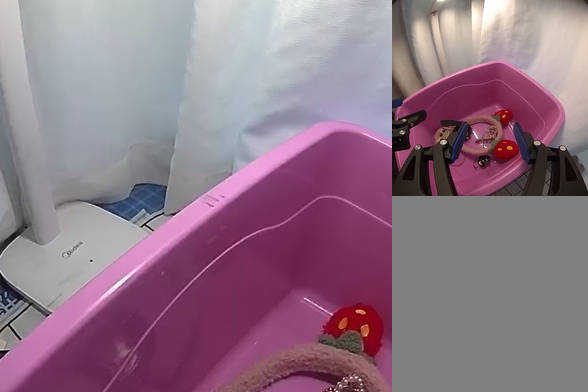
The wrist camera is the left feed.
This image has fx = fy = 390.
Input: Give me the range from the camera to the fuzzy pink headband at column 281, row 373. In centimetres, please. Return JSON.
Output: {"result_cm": 30.8}
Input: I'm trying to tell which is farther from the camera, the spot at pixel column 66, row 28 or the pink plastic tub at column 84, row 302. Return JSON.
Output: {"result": "spot at pixel column 66, row 28"}
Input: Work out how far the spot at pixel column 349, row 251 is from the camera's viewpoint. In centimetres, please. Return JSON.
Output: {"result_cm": 33.8}
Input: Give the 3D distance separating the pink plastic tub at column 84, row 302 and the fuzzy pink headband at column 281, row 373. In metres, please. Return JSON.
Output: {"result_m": 0.225}
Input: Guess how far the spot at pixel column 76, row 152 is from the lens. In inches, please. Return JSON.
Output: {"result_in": 15.2}
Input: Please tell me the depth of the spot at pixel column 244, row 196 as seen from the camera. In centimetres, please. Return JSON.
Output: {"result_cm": 21.8}
